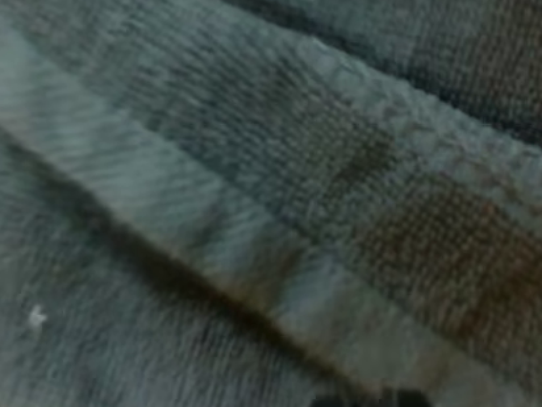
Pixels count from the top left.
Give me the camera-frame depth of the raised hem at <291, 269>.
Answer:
Estimated at 18 centimetres.
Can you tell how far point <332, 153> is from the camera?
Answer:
Close to 16 centimetres.
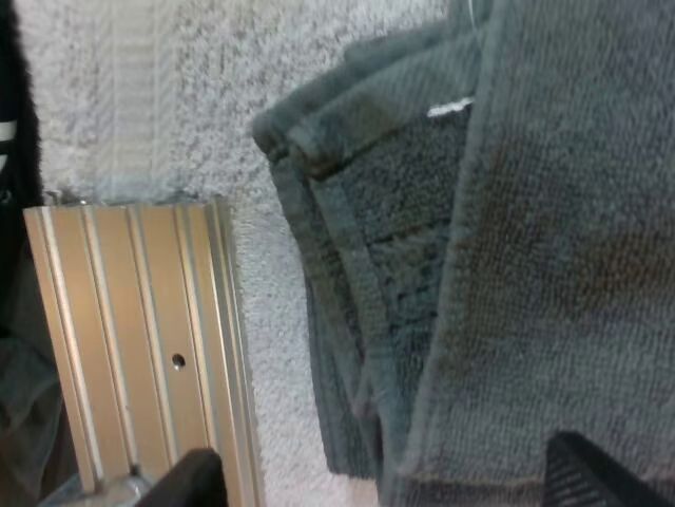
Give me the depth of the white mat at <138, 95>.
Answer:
Estimated at 18 centimetres.
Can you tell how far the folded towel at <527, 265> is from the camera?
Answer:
Close to 16 centimetres.
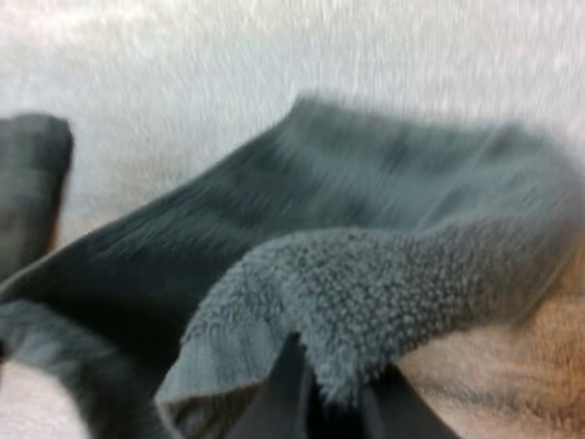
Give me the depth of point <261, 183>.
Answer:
Estimated at 31 centimetres.
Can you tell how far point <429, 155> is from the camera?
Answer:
Close to 28 centimetres.
